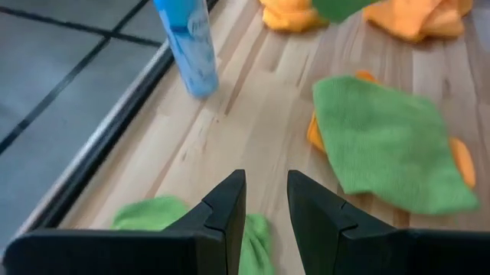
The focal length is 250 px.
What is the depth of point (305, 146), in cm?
35.5
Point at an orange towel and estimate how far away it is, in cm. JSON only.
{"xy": [462, 156], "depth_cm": 32.0}
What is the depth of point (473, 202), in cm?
26.7
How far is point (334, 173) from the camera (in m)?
0.306
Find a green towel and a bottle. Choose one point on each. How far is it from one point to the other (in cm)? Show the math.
Green towel: pixel (381, 126), depth: about 30.6 cm
Bottle: pixel (184, 15), depth: about 28.7 cm
Gap in the image plane: about 27.1 cm
Depth gap = 30.6 - 28.7 = 1.9 cm
Distance = sqrt(gap in the image plane^2 + depth gap^2) = sqrt(27.1^2 + 1.9^2) = 27.2 cm
